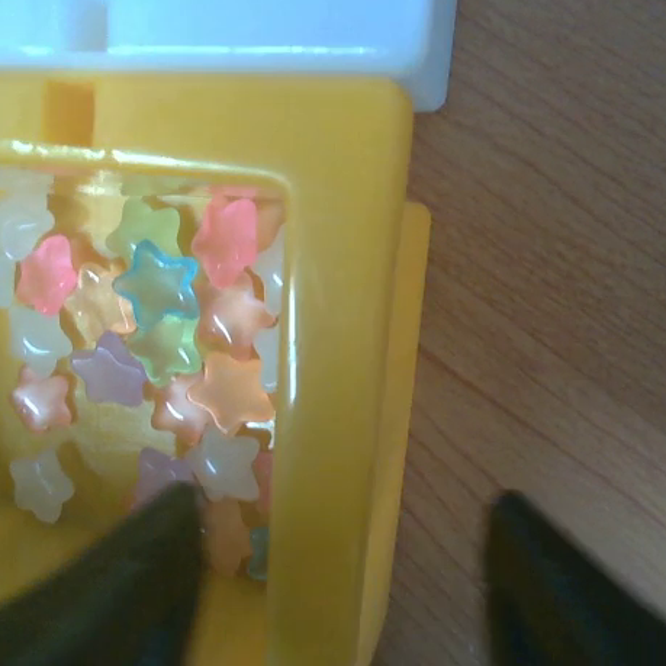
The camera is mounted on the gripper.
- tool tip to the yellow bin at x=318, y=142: 0.067 m.
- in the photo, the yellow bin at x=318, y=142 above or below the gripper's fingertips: Above.
